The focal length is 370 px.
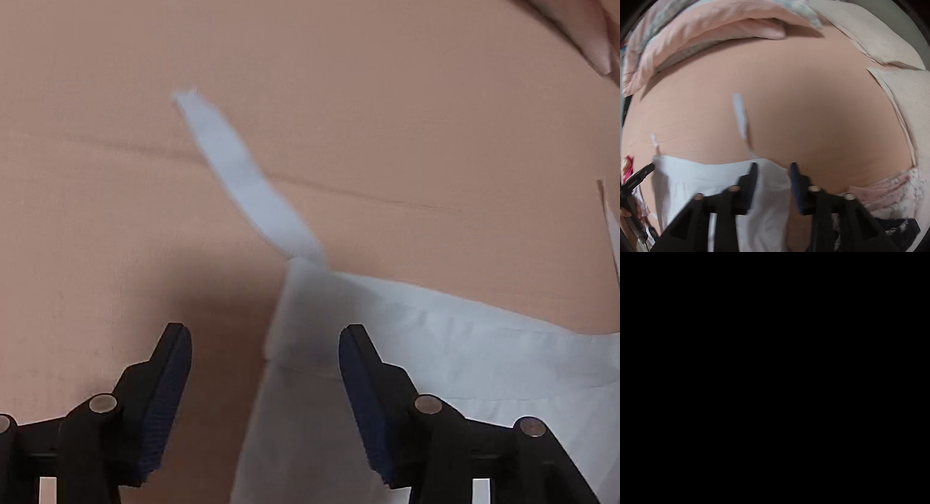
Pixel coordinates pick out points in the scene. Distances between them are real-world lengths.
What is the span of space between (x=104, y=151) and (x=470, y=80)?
0.253 meters

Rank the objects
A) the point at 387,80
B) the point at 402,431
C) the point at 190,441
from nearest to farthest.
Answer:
the point at 402,431
the point at 190,441
the point at 387,80

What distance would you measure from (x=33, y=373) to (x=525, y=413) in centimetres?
26.5

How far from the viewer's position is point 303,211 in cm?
17.9

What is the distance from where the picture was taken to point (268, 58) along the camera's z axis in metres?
0.198

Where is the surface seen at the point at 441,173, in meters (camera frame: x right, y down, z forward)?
(0.080, -0.046, 0.210)

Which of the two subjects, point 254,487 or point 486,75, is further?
point 486,75

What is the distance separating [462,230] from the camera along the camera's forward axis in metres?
0.204

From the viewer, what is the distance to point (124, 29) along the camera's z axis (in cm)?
17.8

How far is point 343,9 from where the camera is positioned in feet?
0.747

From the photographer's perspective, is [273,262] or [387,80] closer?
[273,262]

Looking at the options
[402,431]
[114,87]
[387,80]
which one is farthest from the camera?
[387,80]

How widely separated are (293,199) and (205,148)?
5.1cm

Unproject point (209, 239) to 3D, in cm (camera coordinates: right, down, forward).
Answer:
(-4.5, -0.6, 16.3)

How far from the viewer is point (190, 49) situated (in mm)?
186

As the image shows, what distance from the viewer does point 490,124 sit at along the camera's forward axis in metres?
0.237

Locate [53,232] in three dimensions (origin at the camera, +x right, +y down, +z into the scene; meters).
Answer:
(-0.118, -0.008, 0.143)

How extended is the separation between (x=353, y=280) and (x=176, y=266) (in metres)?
0.082

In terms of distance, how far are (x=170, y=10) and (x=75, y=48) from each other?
0.218 ft

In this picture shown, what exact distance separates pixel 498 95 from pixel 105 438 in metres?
0.314

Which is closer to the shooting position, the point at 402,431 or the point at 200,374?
the point at 402,431

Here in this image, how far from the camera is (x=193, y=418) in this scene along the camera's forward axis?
14.3 cm

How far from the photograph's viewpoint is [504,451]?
0.071 m
